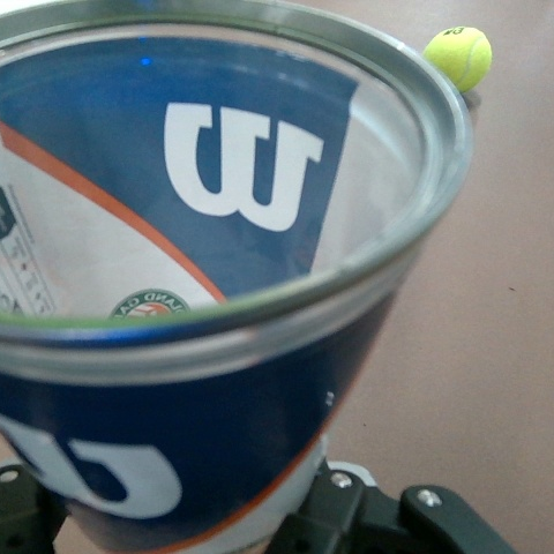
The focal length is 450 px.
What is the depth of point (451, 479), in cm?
22.2
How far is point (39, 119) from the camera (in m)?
0.135
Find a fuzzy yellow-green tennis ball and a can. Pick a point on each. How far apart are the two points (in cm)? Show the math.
Fuzzy yellow-green tennis ball: pixel (459, 51), depth: about 45.6 cm
Can: pixel (147, 218), depth: about 16.9 cm
Offset in the image plane: about 35.0 cm
Depth offset = 45.6 - 16.9 = 28.7 cm
Total distance = sqrt(offset in the image plane^2 + depth offset^2) = sqrt(35.0^2 + 28.7^2) = 45.3 cm
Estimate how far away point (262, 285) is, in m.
0.171
